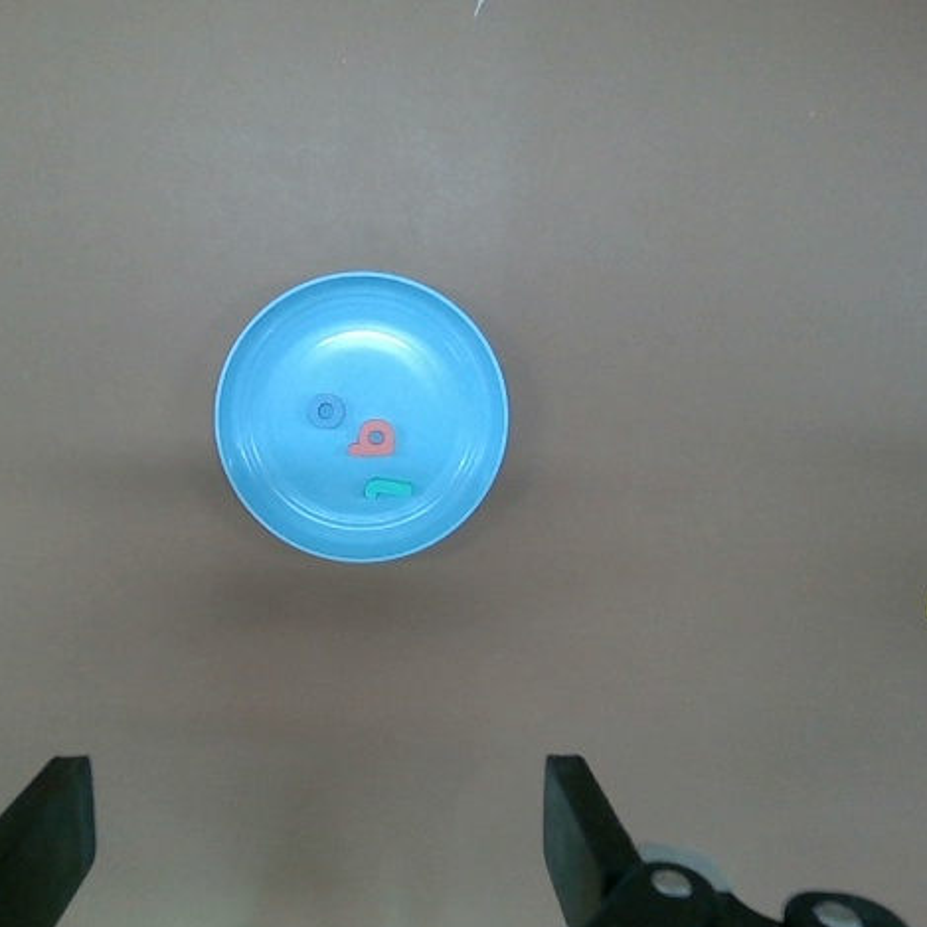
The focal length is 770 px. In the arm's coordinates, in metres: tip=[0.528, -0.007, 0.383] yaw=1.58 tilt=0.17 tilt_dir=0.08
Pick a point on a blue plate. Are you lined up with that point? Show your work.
Blue plate: at (360, 406)
Where the gripper would land: (347, 431)
Error right in the picture ≈ 0.009 m
Error up in the picture ≈ 0.018 m
Picture right, in the arm's axes = (cos(yaw), sin(yaw)) = (cos(1.58), sin(1.58)) = (-0.009, 1.000)
Picture up, in the arm's axes = (-sin(yaw), cos(yaw)) = (-1.000, -0.009)
Move = error right · picture right + error up · picture up = 0.009 · (-0.009, 1.000) + 0.018 · (-1.000, -0.009) = (-0.018, 0.009) m
Goal = tip + move = (0.528, -0.007) + (-0.018, 0.009) = (0.510, 0.002) m
Length of the move = √((-0.018)² + 0.009²) = 0.02012 m
Lined up (within 0.02 m)? 0.02012 ≥ 0.02, so no
